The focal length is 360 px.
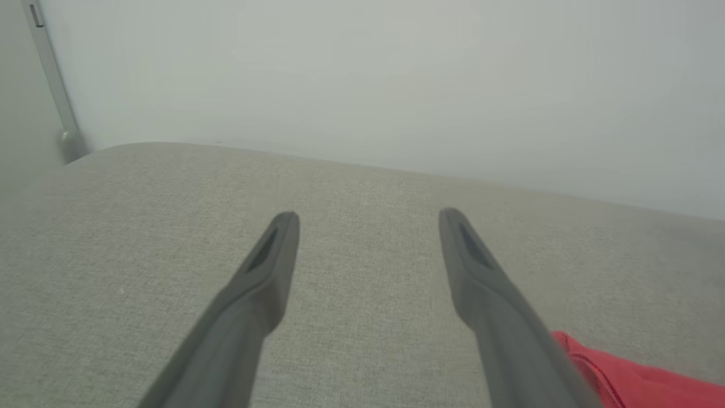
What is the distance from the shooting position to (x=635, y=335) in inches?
10.10

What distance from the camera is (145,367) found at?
0.703ft

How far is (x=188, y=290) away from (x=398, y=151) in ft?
1.545

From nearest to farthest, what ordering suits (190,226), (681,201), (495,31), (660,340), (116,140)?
(660,340) → (190,226) → (495,31) → (681,201) → (116,140)

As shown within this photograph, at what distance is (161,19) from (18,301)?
527 mm

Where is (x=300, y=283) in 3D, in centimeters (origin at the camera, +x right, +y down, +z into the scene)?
(-4.7, 6.1, 27.8)

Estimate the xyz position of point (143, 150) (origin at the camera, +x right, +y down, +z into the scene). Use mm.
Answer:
(-281, -69, 467)

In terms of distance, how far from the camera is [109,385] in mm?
204

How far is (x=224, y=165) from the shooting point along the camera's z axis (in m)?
0.440

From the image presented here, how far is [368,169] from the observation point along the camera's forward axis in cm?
46.4

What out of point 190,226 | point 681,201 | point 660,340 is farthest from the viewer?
point 681,201

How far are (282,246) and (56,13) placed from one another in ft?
2.694

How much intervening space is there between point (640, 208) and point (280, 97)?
58.4 cm

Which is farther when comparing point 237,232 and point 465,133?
point 465,133

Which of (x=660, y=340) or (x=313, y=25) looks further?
(x=313, y=25)

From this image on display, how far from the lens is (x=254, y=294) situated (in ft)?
0.253

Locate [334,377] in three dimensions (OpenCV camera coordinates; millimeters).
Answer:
(-17, 105, 219)

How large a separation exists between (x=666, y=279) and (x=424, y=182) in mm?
264

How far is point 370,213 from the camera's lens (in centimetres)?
36.6

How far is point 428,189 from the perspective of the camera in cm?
42.5

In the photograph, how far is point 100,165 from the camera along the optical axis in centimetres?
42.3

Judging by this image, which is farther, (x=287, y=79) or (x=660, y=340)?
(x=287, y=79)

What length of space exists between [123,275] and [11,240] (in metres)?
0.120
